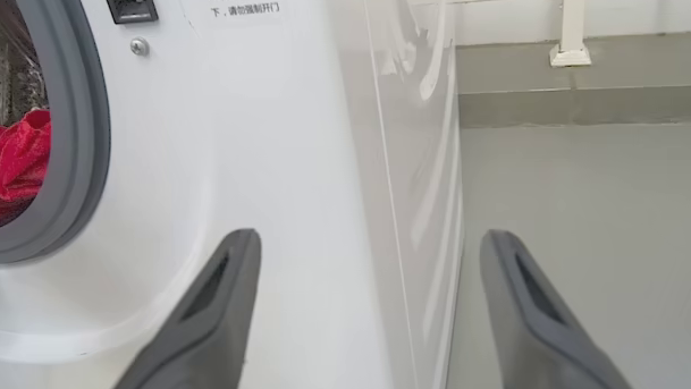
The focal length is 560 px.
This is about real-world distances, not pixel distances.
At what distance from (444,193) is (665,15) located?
0.87m

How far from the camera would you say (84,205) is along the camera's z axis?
0.33 metres

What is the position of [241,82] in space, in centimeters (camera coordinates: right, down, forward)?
(-4.5, -4.8, 23.7)

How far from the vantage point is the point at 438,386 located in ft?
1.72

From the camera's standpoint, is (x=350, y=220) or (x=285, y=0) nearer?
(x=285, y=0)

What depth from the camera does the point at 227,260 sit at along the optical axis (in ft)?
0.32

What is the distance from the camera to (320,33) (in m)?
0.22

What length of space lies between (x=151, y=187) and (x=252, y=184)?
7.5 cm

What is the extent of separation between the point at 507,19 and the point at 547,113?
0.25m

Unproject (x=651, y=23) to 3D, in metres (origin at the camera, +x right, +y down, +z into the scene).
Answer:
(0.629, -0.354, 1.135)

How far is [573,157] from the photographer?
0.94 metres

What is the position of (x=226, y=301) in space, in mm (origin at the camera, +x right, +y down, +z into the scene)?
(-19, 17, 87)

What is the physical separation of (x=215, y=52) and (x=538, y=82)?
92.5 centimetres

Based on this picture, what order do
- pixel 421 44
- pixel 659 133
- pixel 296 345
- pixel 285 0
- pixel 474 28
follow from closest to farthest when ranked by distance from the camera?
1. pixel 285 0
2. pixel 296 345
3. pixel 421 44
4. pixel 659 133
5. pixel 474 28

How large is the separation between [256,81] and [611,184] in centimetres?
77.3

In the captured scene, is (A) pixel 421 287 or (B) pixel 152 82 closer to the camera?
(B) pixel 152 82

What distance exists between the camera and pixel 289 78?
230 millimetres

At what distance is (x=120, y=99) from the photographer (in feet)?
0.92

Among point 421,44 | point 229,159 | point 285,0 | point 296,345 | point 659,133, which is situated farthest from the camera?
point 659,133

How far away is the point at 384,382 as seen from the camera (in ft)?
1.08

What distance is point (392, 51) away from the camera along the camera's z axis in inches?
12.13

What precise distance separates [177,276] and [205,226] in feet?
0.18

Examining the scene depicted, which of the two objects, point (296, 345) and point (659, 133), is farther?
point (659, 133)
